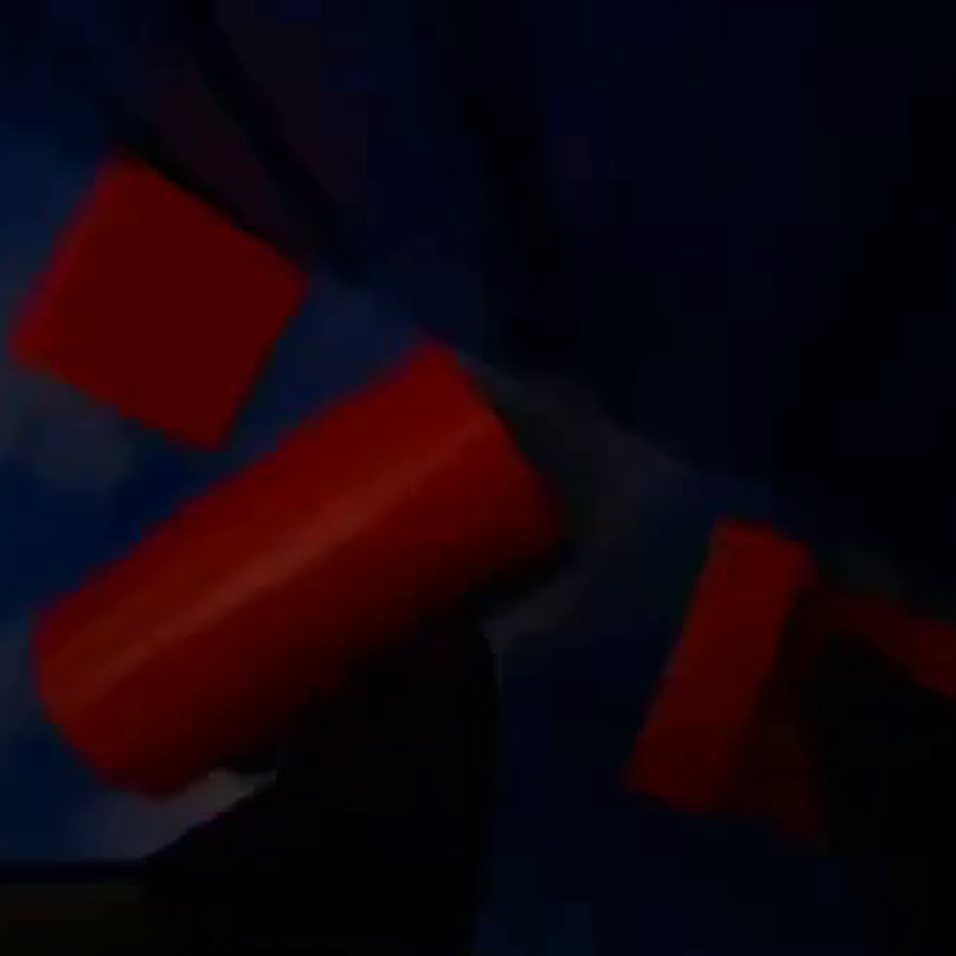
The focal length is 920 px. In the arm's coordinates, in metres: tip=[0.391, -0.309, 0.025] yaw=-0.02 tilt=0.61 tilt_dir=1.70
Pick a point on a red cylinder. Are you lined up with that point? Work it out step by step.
Red cylinder: at (280, 576)
Going straight down, the gripper lands at: (644, 677)
Error right in the picture: about -0.043 m
Error up in the picture: about 0.010 m
Picture right, in the arm's axes = (cos(yaw), sin(yaw)) = (cos(-0.02), sin(-0.02)) = (1.000, -0.020)
Picture up, in the arm's axes = (-sin(yaw), cos(yaw)) = (0.020, 1.000)
Move = error right * picture right + error up * picture up = -0.043 * (1.000, -0.020) + 0.010 * (0.020, 1.000) = (-0.043, 0.011) m
Goal = tip + move = (0.391, -0.309) + (-0.043, 0.011) = (0.348, -0.298) m
Distance to move = sqrt((-0.043)^2 + 0.011^2) = 0.044 m
Lined up (within 0.02 m)? 0.044 >= 0.02, so no
